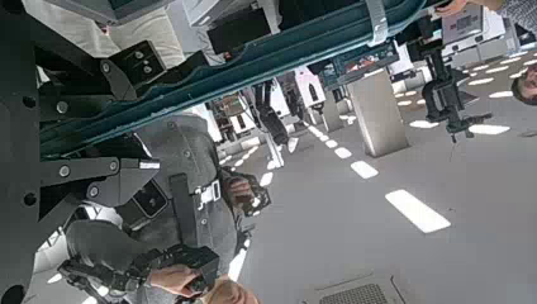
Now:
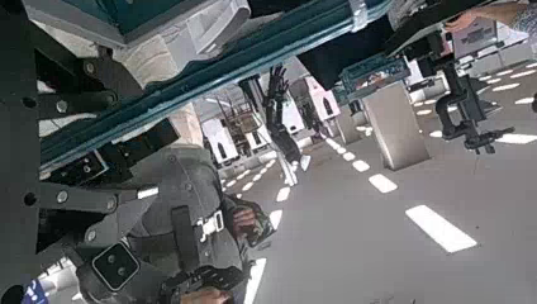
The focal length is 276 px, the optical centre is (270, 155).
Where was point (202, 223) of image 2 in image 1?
[199, 192]
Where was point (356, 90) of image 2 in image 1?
[346, 73]
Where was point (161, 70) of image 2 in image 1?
[158, 32]
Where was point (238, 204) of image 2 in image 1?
[234, 175]
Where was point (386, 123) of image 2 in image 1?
[370, 110]
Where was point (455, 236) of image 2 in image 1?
[431, 218]
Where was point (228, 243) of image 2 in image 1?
[224, 213]
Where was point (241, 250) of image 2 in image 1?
[236, 220]
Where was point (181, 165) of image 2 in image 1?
[181, 132]
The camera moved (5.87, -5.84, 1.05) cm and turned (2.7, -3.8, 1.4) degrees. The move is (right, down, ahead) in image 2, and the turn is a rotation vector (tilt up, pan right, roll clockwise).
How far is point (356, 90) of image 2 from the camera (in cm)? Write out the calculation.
Match in image 1: (346, 73)
Lens distortion: small
With the camera's turn undone = (346, 73) rotated by (-2.7, 3.8, -1.4) degrees = (363, 83)
Parallax in x = 363 - 356 = 7 px, too small to triangulate
Depth ~ 221.1 cm
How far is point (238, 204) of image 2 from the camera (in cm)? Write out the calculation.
Match in image 1: (234, 175)
Lens distortion: small
With the camera's turn undone = (234, 175) rotated by (-2.7, 3.8, -1.4) degrees = (253, 189)
Parallax in x = 253 - 238 = 15 px
Pixels from centre = 253 - 270 = -17 px
Depth = (focal length * move right - pixels from centre * move ahead) / parallax = (276 * 5.87 - (-17) * 1.05) / 15 = (1620.12 - (-17.85)) / 15 = 1637.97 / 15 = 109.2 cm
